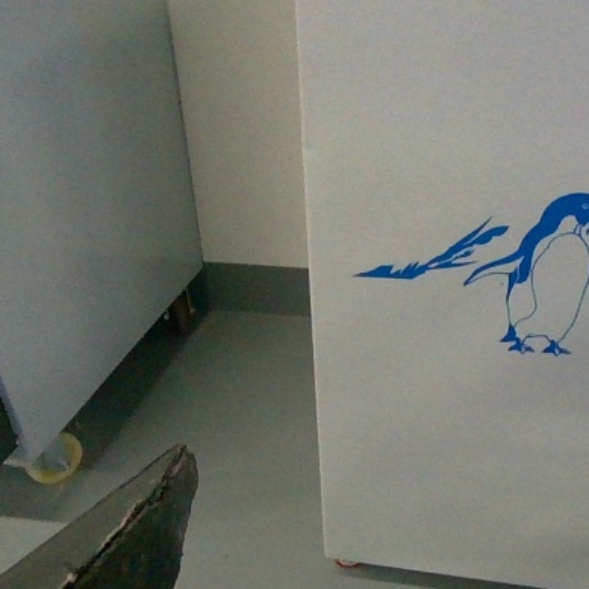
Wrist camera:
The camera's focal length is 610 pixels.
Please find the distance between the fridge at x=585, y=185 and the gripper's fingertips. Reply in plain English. From the end effector fingertips to the fridge at x=585, y=185 it is 33.5 cm.
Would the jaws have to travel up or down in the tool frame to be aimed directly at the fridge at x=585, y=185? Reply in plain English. In the tool frame, pointing straight at the fridge at x=585, y=185 requires the gripper to move down.
